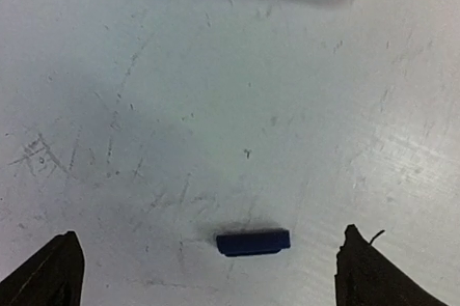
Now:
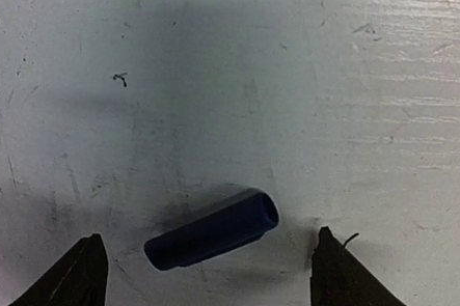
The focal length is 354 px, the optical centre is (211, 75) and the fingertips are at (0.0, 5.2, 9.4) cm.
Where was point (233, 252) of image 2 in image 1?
[257, 257]
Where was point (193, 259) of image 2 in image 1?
[235, 253]
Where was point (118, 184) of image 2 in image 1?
[214, 202]
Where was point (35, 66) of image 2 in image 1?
[197, 122]
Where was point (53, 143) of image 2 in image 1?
[184, 165]
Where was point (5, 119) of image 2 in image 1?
[155, 137]
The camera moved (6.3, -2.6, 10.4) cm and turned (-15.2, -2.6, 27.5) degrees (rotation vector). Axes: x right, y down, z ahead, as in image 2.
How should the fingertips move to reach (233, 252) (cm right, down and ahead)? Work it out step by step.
In image 1: (257, 257)
Lens distortion: large, but it mostly cancels out here
Corrected for the turn = (257, 257) rotated by (15.2, 2.6, -27.5) degrees = (321, 114)
Shift in y = 114 - 252 = -138 px
Pixels from centre = 114 - 75 = 39 px
Depth = (focal length * move down - pixels from centre * move ahead) / shift = (354 * (-2.6) - 39 * 10.4) / (-138) = (-920.4 - 405.6) / (-138) = -1326 / (-138) = 9.6 cm
Right of the camera: about 0.7 cm
Down from the camera: about 5.3 cm
Offset = (right, down, depth) - fingertips = (0.7, 5.3, 9.6) - (0.0, 5.2, 9.4) = (0.7, 0.1, 0.2) cm
Between the fingers? yes
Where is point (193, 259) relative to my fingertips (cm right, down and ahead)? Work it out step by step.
In image 1: (235, 253)
Lens distortion: large, but it mostly cancels out here
Corrected for the turn = (235, 253) rotated by (15.2, 2.6, -27.5) degrees = (301, 120)
Shift in y = 120 - 259 = -139 px
Pixels from centre = 120 - 75 = 45 px
Depth = (focal length * move down - pixels from centre * move ahead) / shift = (354 * (-2.6) - 45 * 10.4) / (-139) = (-920.4 - 468) / (-139) = -1388.4 / (-139) = 10.0 cm
Right of the camera: about -0.5 cm
Down from the camera: about 5.7 cm
Offset = (right, down, depth) - fingertips = (-0.5, 5.7, 10.0) - (0.0, 5.2, 9.4) = (-0.5, 0.5, 0.6) cm
Between the fingers? yes
